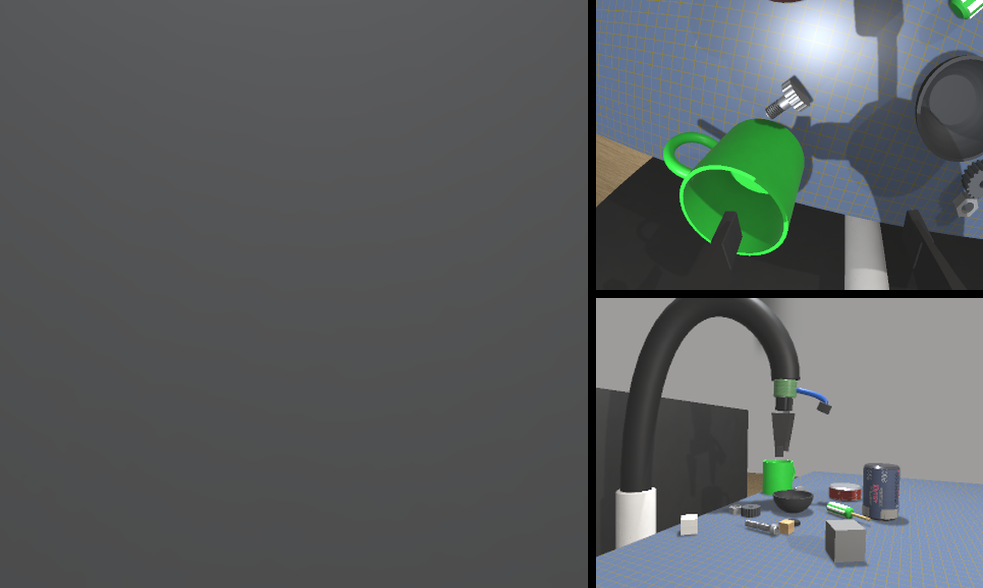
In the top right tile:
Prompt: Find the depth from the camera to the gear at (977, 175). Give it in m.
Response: Close to 0.210 meters.

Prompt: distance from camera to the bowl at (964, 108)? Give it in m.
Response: Its depth is about 0.199 meters.

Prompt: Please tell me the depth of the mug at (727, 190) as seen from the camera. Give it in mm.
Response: Close to 258 millimeters.

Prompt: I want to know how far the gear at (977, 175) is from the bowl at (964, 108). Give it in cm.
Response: It comes to 7.1 centimeters.

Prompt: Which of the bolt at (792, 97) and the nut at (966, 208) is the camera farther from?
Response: The nut is further.

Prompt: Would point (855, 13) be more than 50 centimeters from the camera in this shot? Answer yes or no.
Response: no

